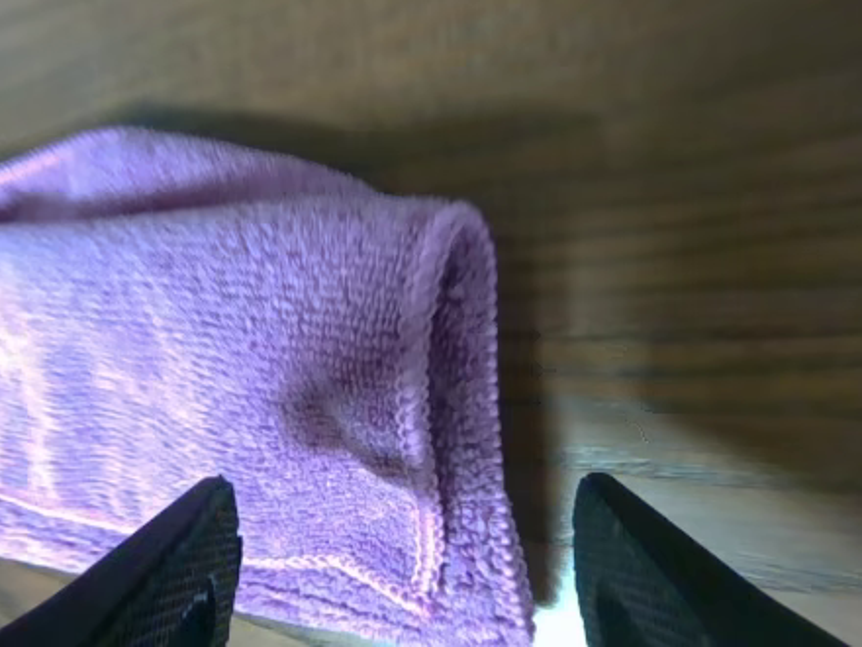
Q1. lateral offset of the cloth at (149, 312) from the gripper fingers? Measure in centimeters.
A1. 5.3 centimeters left.

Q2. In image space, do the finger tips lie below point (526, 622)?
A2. No.

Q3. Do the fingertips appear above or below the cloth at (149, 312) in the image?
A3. Below.

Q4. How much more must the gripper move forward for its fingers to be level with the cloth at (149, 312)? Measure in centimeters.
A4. 4.9 centimeters.

